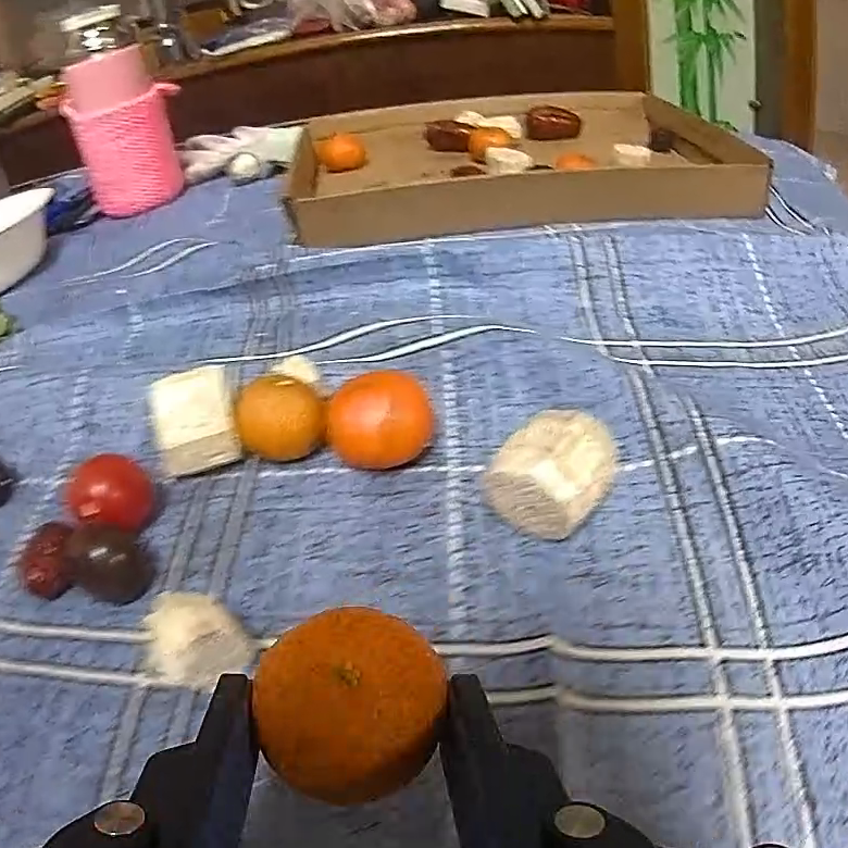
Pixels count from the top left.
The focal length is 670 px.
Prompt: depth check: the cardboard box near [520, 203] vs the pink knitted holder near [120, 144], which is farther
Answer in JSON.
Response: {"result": "pink knitted holder"}

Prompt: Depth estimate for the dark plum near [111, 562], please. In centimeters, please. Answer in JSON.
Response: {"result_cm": 19.1}

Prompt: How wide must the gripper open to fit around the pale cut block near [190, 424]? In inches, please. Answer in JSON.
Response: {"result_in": 1.1}

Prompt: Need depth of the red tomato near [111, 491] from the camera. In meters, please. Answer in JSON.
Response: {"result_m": 0.207}

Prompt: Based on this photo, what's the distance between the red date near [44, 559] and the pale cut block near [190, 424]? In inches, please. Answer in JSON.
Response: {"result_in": 2.6}

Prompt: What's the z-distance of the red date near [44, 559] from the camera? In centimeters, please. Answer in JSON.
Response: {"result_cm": 20.3}

